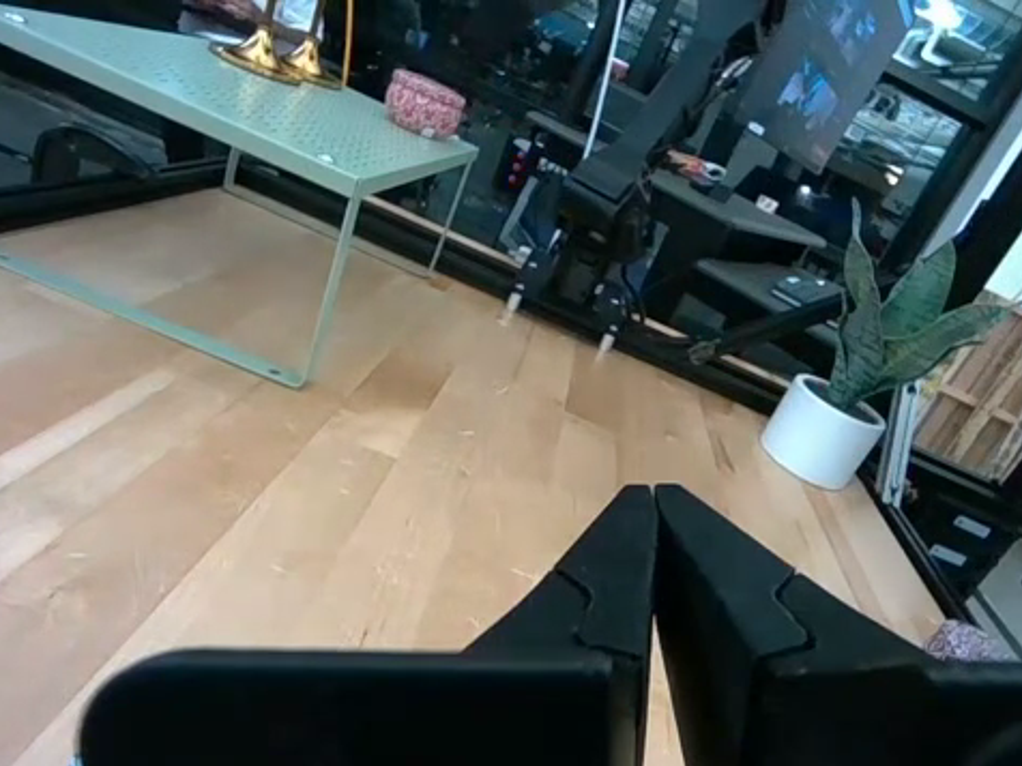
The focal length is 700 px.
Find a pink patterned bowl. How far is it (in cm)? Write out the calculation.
Position in the image: (428, 104)
Edges: (386, 91), (460, 120)
Size in pixels = √((460 - 386)² + (120 - 91)²) = 79 px
Real size ≈ 6.4 cm
Depth = focal length × real size / size in pixels = 700 × 6.4 / 79 = 56.7 cm
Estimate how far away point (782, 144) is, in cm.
121.6
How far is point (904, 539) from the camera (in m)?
0.62
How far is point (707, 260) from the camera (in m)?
1.15
